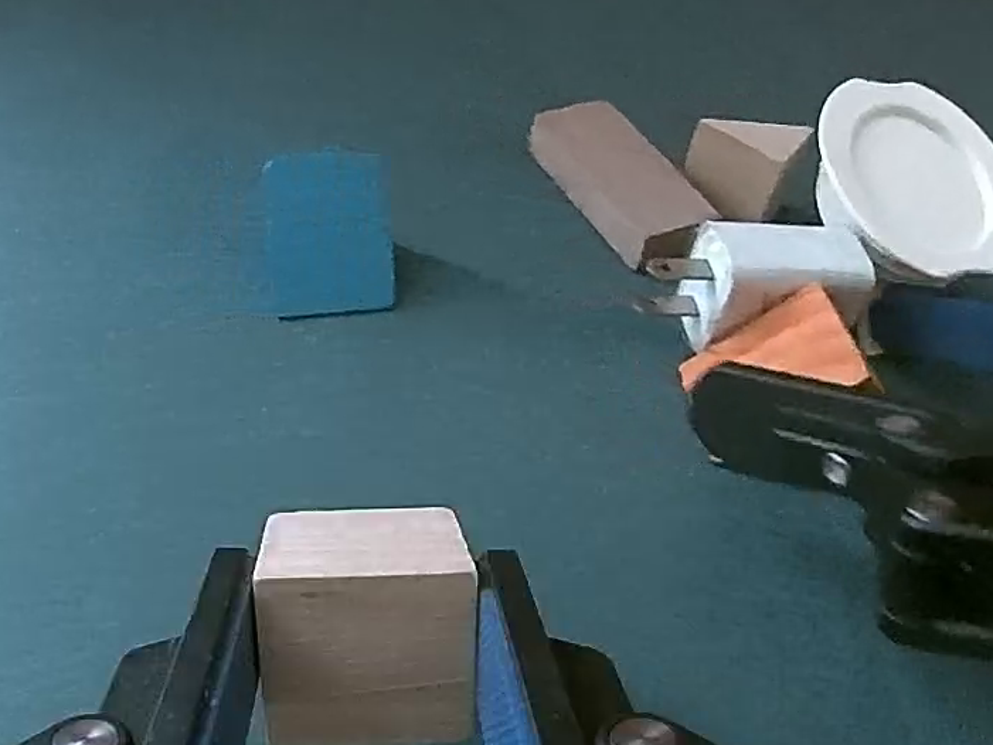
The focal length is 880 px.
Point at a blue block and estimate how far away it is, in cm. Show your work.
Location: (325, 198)
Edge pixels: (319, 150), (332, 314)
Span in pixels = √((332 - 319)² + (314 - 150)²) = 165 px
Real span ≈ 3.9 cm
Depth = focal length · real span / span in pixels = 880 · 3.9 / 165 = 20.8 cm
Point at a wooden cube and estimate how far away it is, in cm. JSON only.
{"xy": [364, 601], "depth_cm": 10.8}
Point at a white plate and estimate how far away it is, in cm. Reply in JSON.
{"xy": [915, 179], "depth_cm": 19.0}
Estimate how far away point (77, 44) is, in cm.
30.1
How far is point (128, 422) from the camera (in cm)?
18.2
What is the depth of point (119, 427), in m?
0.181
